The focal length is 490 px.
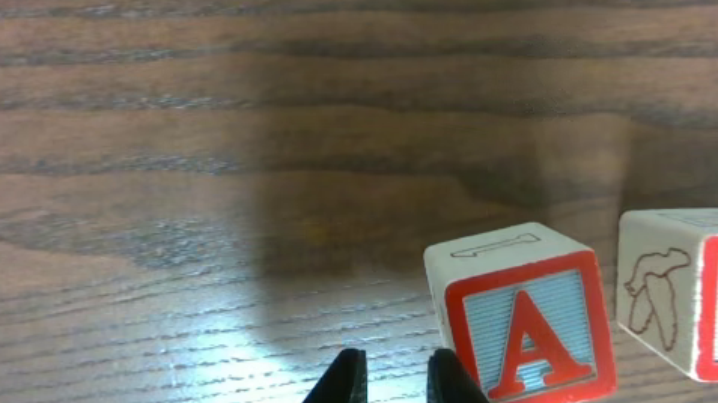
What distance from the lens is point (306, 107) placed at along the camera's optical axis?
0.372 feet

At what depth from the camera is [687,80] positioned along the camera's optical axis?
0.368ft

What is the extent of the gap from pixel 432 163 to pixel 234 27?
0.054 meters

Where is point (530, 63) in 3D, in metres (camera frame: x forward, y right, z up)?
(0.112, 0.040, 0.032)

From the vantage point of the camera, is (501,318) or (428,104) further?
(428,104)

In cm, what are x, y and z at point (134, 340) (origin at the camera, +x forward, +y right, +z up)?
(12.0, -5.3, -3.3)

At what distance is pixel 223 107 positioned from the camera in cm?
11.3

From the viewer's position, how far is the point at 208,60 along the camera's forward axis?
11.2 cm

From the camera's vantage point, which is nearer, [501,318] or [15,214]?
[501,318]

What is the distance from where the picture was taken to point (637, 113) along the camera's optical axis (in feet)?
0.371

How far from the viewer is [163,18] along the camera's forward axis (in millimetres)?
111

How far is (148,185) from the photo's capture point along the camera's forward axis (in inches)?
4.55

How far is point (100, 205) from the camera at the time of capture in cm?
11.6

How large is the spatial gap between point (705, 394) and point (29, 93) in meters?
0.181

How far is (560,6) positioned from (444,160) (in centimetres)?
4.5

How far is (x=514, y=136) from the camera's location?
4.49 inches

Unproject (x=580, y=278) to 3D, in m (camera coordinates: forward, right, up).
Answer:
(0.088, 0.041, -0.014)

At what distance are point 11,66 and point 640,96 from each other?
0.473 ft

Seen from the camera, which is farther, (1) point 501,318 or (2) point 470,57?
(2) point 470,57

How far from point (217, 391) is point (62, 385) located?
0.120 feet

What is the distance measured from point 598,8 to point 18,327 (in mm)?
155
